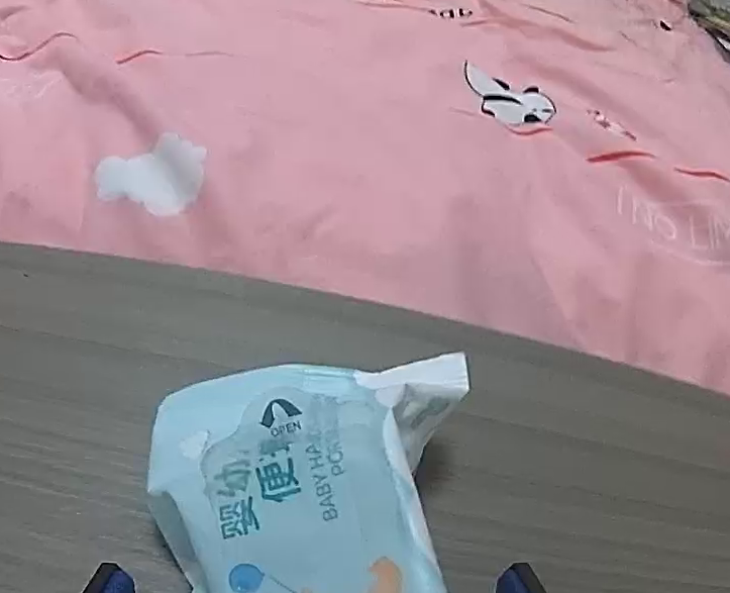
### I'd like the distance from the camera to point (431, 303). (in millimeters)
about 291 mm

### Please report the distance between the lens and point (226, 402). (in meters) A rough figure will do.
about 0.12 m

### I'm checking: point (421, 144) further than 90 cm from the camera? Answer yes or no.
no

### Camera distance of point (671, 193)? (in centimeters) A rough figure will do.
about 40 cm

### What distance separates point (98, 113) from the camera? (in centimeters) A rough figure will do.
about 37 cm

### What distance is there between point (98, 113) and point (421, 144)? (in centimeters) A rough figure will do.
about 21 cm

